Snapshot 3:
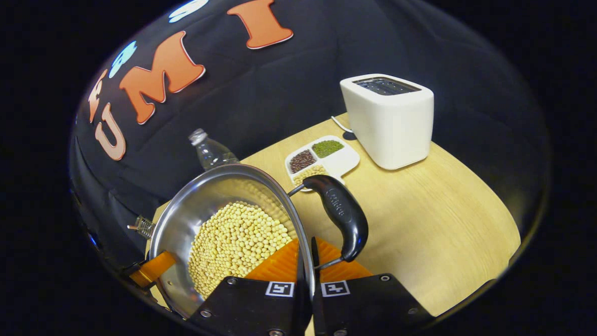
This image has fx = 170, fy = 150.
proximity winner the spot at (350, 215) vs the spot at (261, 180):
spot at (350, 215)
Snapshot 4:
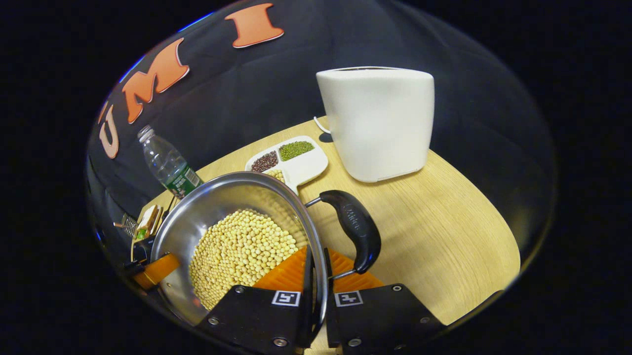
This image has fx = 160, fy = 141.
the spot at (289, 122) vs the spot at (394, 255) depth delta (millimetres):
382
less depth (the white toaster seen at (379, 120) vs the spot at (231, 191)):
white toaster seen at (379, 120)
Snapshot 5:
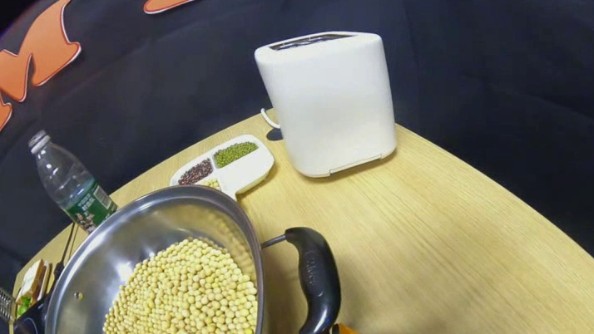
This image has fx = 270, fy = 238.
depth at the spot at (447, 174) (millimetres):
257
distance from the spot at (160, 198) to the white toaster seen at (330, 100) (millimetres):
211
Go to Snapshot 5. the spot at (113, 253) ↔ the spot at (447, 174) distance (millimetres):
399
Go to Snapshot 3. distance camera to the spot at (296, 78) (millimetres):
468
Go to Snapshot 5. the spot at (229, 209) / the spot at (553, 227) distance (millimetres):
301
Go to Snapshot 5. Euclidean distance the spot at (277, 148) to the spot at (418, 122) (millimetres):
586
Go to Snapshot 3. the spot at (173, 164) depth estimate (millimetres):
523
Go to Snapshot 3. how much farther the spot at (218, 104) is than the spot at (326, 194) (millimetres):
375
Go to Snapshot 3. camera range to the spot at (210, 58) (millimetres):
358
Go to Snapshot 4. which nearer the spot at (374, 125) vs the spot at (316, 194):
spot at (374, 125)
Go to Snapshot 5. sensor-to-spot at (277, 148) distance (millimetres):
399
